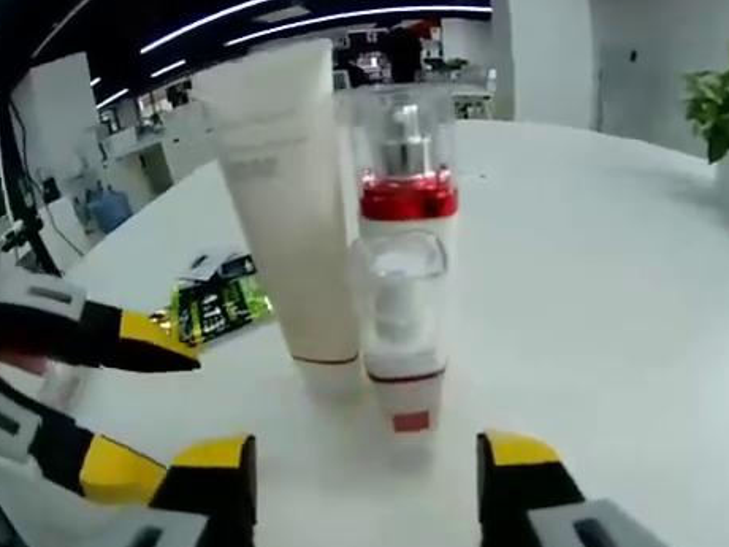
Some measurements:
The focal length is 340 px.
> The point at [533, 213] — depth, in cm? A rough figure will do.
36 centimeters
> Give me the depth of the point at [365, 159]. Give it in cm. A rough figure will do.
12 centimeters
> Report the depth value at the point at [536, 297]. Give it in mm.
243 millimeters
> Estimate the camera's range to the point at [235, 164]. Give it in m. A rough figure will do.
0.12 meters
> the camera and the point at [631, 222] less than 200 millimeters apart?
No
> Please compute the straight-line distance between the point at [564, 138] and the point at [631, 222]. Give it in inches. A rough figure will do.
20 inches
